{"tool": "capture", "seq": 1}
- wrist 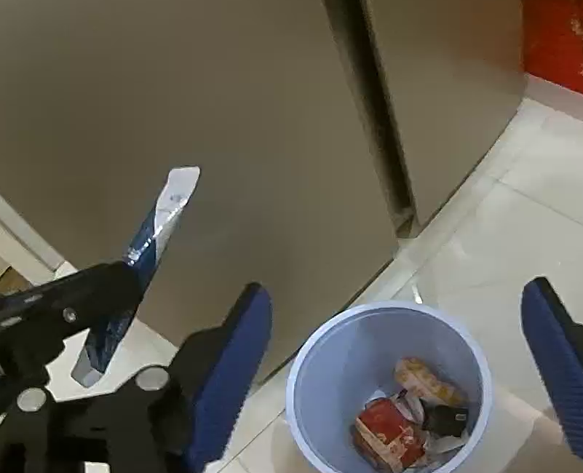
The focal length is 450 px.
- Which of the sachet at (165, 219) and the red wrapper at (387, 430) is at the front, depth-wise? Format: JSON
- {"value": "sachet"}
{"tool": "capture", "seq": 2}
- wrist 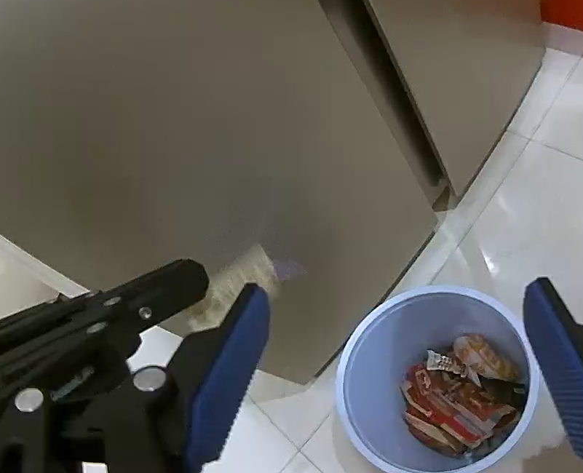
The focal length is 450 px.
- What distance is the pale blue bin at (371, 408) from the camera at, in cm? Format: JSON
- {"value_cm": 58.9}
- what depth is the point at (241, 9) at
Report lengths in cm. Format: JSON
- {"value_cm": 40.3}
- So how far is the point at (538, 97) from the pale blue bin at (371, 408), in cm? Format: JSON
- {"value_cm": 76.2}
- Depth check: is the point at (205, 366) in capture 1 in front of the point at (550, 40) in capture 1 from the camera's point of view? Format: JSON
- {"value": true}
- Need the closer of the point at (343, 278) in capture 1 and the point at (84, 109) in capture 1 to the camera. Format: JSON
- {"value": "point at (84, 109) in capture 1"}
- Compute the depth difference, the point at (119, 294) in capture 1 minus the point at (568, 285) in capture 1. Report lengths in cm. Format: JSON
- {"value_cm": -56.0}
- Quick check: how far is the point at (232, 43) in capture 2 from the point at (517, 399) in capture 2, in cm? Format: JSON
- {"value_cm": 61.4}
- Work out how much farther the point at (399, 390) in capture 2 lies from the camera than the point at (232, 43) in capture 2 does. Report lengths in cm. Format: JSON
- {"value_cm": 25.5}
